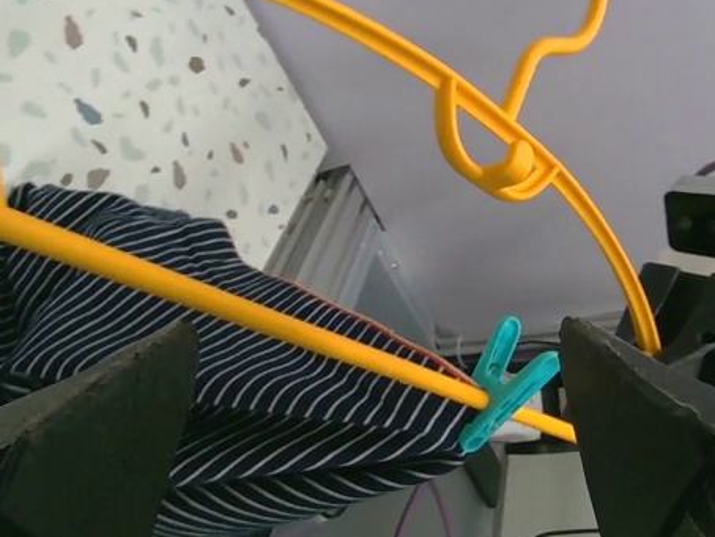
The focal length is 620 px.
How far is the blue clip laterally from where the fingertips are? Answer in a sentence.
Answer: In the left-right direction, the blue clip is displaced from the claw by 4.1cm right.
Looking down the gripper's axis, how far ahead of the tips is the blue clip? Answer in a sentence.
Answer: The blue clip lies ahead of the gripper tips, along the gripper axis, by 1.8cm.
